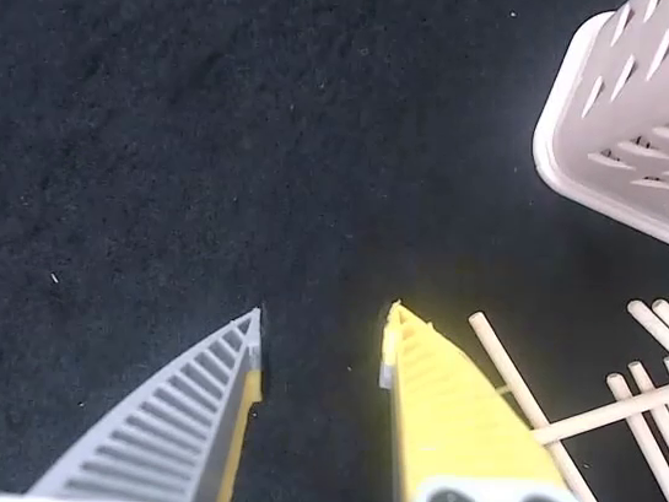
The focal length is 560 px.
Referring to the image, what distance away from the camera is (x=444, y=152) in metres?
0.199

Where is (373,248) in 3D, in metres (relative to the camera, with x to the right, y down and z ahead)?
(0.014, -0.001, 0.195)

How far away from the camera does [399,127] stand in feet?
0.649

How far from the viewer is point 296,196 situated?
19.3cm

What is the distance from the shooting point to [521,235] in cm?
20.1

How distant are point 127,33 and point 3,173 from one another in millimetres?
62

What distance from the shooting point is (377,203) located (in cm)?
19.6

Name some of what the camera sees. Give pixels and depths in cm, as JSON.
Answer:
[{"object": "cream slotted basket", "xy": [646, 130], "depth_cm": 14.8}]

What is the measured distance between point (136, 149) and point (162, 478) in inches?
5.20

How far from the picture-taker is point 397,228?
0.643ft

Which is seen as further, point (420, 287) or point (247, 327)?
point (420, 287)

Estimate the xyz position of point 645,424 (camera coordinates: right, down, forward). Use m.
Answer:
(0.109, 0.061, 0.199)

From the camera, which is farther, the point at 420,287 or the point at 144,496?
the point at 420,287

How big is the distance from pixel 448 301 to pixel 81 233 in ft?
0.416

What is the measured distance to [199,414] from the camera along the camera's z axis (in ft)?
0.319

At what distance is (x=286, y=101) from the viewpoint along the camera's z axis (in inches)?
7.63

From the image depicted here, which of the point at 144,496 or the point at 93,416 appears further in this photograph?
the point at 93,416

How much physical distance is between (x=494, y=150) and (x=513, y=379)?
81mm
